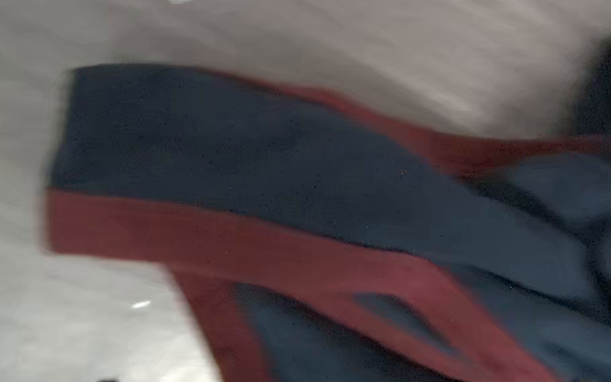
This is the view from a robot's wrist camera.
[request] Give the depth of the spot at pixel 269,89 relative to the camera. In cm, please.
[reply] 16.7cm.
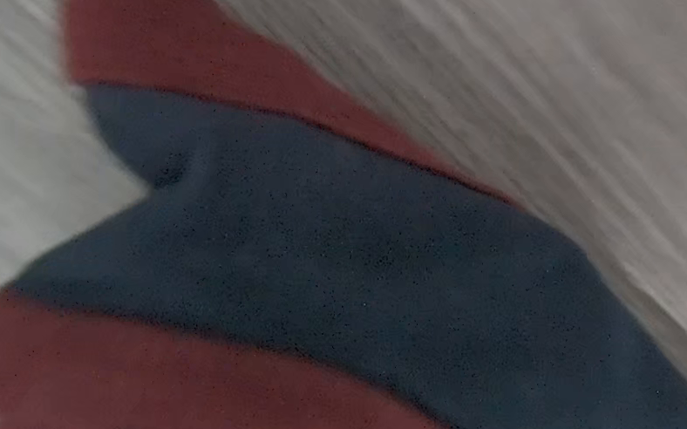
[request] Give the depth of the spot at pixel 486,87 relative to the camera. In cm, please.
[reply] 11.9cm.
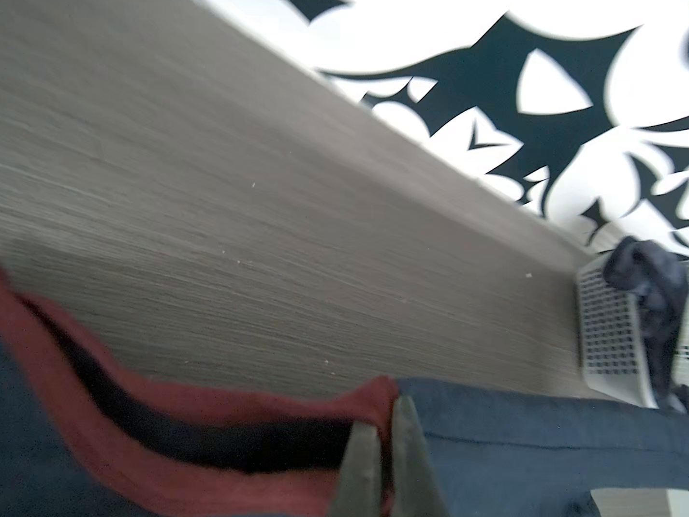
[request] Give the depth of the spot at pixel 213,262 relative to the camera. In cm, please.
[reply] 29.9cm.
